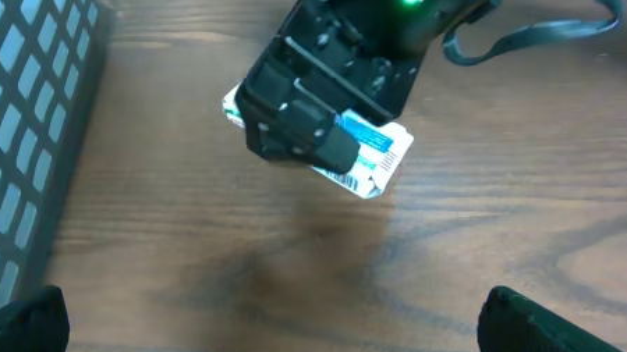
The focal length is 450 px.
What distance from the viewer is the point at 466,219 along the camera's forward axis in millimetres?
307

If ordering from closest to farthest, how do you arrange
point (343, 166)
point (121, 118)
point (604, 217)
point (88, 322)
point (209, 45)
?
point (343, 166)
point (88, 322)
point (604, 217)
point (121, 118)
point (209, 45)

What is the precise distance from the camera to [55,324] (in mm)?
89

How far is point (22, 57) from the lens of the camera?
235 millimetres

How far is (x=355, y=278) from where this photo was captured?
28.8 centimetres

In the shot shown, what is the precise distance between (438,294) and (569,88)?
19.6 centimetres

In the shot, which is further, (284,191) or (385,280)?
(284,191)

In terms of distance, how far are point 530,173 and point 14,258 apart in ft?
1.070

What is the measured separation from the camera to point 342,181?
1.016 feet

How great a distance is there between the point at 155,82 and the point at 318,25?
20.6cm

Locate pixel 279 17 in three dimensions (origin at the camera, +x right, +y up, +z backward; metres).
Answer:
(-0.031, 0.143, -0.398)

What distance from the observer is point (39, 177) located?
10.29 inches

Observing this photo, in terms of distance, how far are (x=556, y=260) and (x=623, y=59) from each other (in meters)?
0.187

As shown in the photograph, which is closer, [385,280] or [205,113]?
[385,280]

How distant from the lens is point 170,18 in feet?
1.311

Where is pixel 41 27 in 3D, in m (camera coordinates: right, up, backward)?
(-0.163, 0.089, -0.252)

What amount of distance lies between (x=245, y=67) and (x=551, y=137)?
0.775 feet

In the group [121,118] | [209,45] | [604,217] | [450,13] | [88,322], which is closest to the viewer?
[450,13]

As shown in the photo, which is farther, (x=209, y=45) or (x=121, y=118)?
(x=209, y=45)

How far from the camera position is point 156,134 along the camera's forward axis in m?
0.338

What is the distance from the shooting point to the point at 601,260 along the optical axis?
0.292 meters

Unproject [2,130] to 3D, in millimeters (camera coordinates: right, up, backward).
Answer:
(-162, 24, -220)

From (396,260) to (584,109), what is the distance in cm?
18.7
